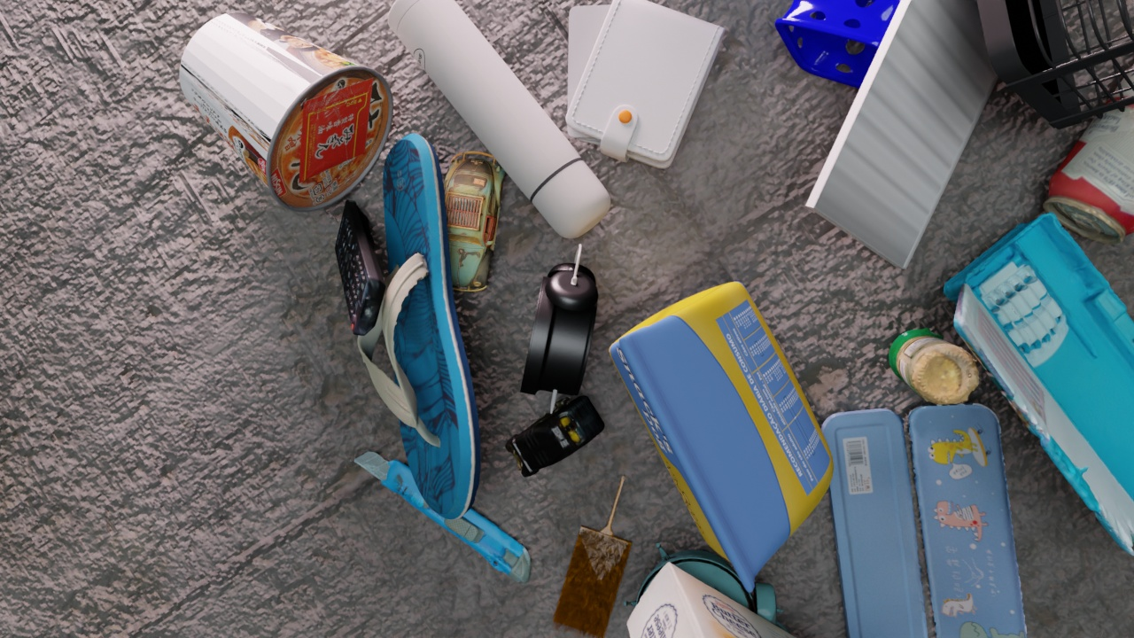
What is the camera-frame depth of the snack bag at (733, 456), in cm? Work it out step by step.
Opposite edges: (626, 333), (753, 589)
True size parallel to the image plane ≈ 18.7 cm
Size in pixels = √((753 − 626)² + (589 − 333)²) = 286 px
Focal length ≈ 810 px
Depth = focal length × true size / size in pixels = 810 × 18.7 / 286 = 53.0 cm
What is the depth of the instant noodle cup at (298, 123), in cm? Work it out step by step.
Opposite edges: (178, 70), (376, 159)
True size parallel to the image plane ≈ 16.8 cm
Size in pixels = √((376 − 178)² + (159 − 70)²) = 217 px
Depth = focal length × true size / size in pixels = 810 × 16.8 / 217 = 62.7 cm
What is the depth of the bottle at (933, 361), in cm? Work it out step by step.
Opposite edges: (891, 344), (974, 390)
True size parallel to the image plane ≈ 6.5 cm
Size in pixels = √((974 − 891)² + (390 − 344)²) = 95 px
Depth = focal length × true size / size in pixels = 810 × 6.5 / 95 = 55.4 cm
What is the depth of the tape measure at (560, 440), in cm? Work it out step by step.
Opposite edges: (517, 461), (595, 408)
True size parallel to the image plane ≈ 7.3 cm
Size in pixels = √((595 − 517)² + (461 − 408)²) = 94 px
Depth = focal length × true size / size in pixels = 810 × 7.3 / 94 = 62.9 cm
